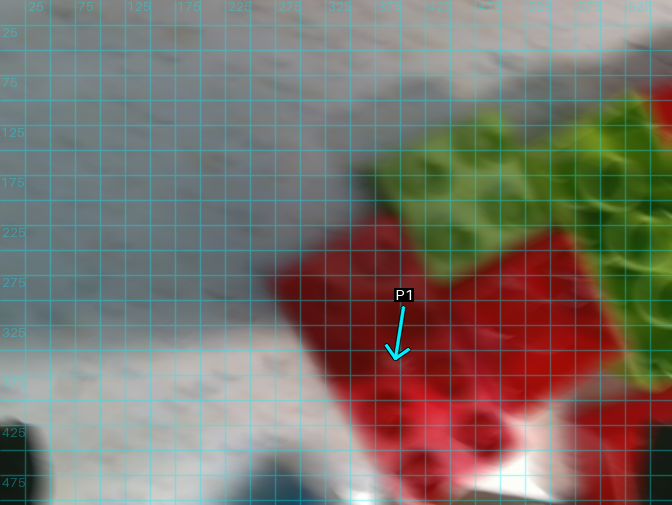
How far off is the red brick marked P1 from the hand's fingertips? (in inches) 1.9
